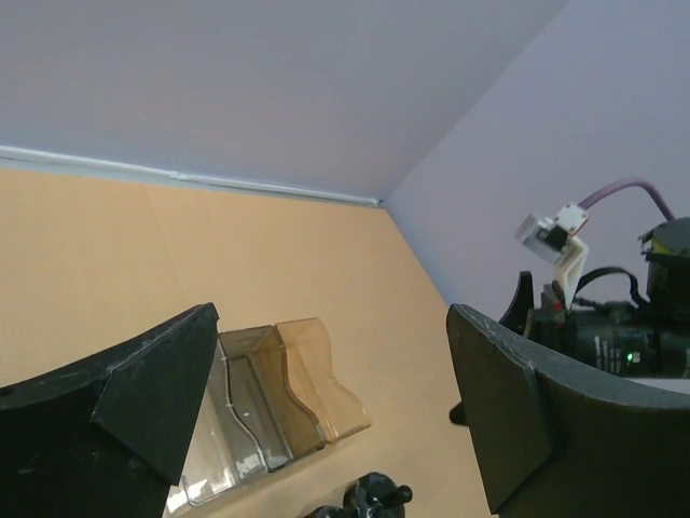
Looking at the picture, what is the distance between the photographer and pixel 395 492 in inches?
16.48

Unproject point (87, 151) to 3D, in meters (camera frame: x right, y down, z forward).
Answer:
(-0.367, -0.160, 0.588)

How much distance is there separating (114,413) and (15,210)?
0.532 m

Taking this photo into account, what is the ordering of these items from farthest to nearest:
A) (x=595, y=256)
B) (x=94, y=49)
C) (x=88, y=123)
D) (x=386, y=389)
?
(x=595, y=256)
(x=386, y=389)
(x=88, y=123)
(x=94, y=49)

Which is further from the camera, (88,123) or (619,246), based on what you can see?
(619,246)

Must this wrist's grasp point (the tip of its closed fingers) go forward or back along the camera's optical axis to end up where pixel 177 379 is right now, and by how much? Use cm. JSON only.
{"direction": "back", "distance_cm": 3.2}

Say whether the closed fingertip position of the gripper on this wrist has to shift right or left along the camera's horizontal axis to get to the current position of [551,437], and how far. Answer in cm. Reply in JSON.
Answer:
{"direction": "right", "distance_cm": 4.3}

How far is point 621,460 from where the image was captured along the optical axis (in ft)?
0.187

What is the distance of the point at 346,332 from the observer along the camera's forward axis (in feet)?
2.292

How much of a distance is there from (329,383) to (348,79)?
0.489 m

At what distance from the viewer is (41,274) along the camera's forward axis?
0.460 m

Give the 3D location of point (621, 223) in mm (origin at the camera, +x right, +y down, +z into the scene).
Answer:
(490, -74, 749)

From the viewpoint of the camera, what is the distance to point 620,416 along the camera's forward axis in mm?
56

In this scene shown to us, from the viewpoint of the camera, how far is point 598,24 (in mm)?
754

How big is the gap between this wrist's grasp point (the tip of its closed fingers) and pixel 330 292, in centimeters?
58.7

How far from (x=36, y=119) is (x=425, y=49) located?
589mm

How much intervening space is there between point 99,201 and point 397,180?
67.7 centimetres

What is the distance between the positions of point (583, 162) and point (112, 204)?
801 mm

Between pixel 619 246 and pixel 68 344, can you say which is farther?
pixel 619 246

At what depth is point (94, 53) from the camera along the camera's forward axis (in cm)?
48.7

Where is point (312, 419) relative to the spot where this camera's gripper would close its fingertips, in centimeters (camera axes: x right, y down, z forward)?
(-3.6, 16.4, 34.3)

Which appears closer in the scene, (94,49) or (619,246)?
(94,49)

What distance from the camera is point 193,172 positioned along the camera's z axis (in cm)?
71.2

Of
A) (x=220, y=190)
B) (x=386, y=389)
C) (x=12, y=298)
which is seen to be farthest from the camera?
(x=220, y=190)

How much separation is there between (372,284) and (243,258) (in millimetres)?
275

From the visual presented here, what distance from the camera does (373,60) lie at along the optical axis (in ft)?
2.265

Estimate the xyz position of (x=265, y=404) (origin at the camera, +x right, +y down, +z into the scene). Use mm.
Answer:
(-104, 175, 530)
